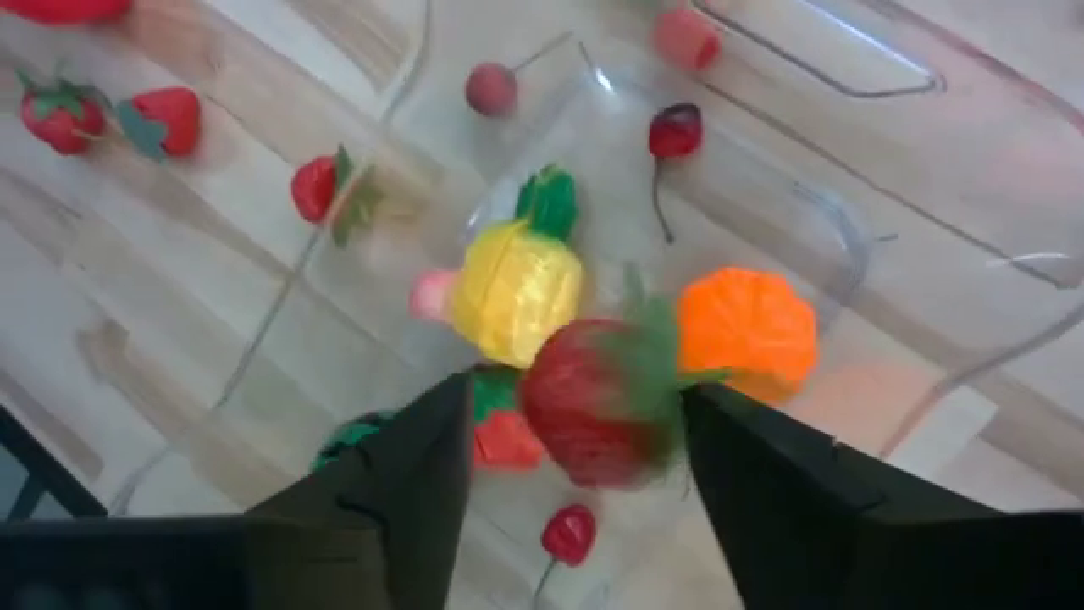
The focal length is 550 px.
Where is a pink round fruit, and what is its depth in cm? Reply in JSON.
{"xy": [492, 83], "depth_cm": 22.9}
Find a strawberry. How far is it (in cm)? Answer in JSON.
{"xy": [160, 112], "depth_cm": 26.9}
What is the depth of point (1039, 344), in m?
0.196
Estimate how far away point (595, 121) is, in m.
0.233
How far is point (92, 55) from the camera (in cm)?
30.5
